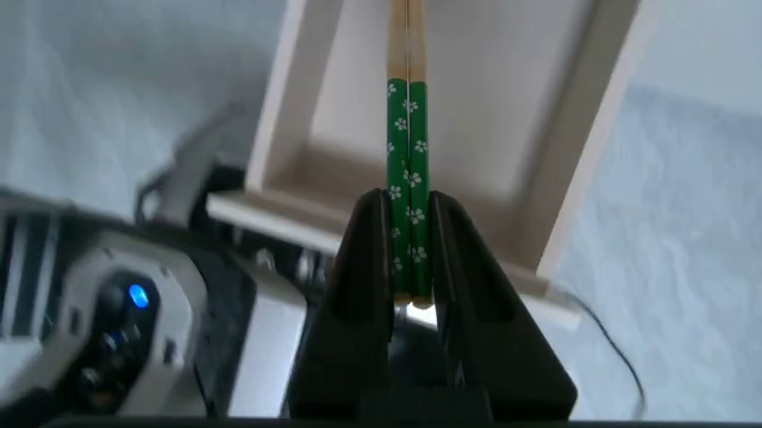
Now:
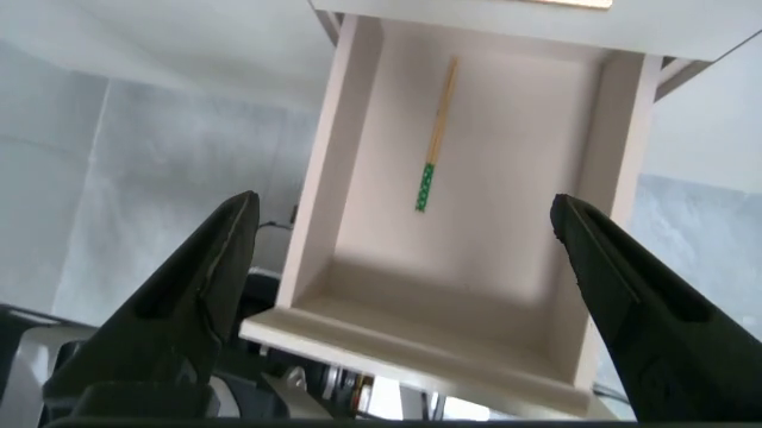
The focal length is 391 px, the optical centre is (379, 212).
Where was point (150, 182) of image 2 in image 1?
[104, 61]
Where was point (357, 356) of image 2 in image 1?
[328, 235]
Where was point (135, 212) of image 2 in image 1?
[89, 94]
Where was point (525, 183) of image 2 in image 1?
[514, 75]
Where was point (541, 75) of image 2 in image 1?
out of view
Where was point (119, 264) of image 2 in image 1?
[77, 151]
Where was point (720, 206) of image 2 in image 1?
[699, 122]
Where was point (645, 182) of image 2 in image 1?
[632, 92]
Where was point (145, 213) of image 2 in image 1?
[102, 96]
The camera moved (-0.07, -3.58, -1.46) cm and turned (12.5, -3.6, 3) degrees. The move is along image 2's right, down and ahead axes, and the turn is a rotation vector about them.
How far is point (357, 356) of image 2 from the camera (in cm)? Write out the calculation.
In image 1: (328, 235)
Lens distortion: small
With the camera's turn undone = (328, 235) rotated by (-12.5, 3.6, -3) degrees = (355, 325)
Disparity in y = 325 − 356 = -31 px
Pixels from centre = 325 − 212 = 113 px
Depth = (focal length × move down − pixels from centre × move ahead) / disparity = (391 × (-3.58) − 113 × (-1.46)) / (-31) = (-1399.78 − (-164.98)) / (-31) = -1234.8 / (-31) = 39.8 cm
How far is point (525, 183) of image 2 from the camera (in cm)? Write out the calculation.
In image 1: (514, 75)
Lens distortion: small
With the camera's turn undone = (514, 75) rotated by (-12.5, 3.6, -3) degrees = (529, 156)
Disparity in y = 156 − 183 = -27 px
Pixels from centre = 156 − 212 = -56 px
Depth = (focal length × move down − pixels from centre × move ahead) / disparity = (391 × (-3.58) − (-56) × (-1.46)) / (-27) = (-1399.78 − 81.76) / (-27) = -1481.54 / (-27) = 54.9 cm
